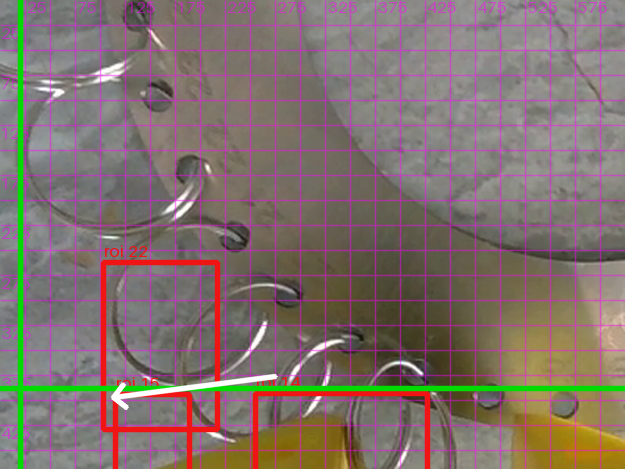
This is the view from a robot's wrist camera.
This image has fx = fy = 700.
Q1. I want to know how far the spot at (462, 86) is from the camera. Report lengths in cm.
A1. About 9.9 centimetres from the camera.

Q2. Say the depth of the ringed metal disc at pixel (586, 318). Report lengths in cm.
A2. 10.1 centimetres.

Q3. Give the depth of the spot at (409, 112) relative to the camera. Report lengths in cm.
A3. It's 10.1 centimetres away.

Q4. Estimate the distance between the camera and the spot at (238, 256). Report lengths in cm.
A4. Close to 10.8 centimetres.

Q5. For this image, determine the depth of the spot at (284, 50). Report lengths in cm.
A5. It's roughly 10.1 centimetres from the lens.

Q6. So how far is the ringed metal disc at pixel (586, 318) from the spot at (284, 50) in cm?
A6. Roughly 6.0 centimetres in a straight line.

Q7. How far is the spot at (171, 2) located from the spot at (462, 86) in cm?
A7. My estimate is 4.4 centimetres.

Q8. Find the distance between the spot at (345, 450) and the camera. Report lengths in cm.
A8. Its depth is about 10.1 centimetres.

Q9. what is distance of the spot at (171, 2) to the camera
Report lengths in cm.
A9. 10.2 centimetres or so.

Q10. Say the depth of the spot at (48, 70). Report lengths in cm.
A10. Roughly 10.7 centimetres.

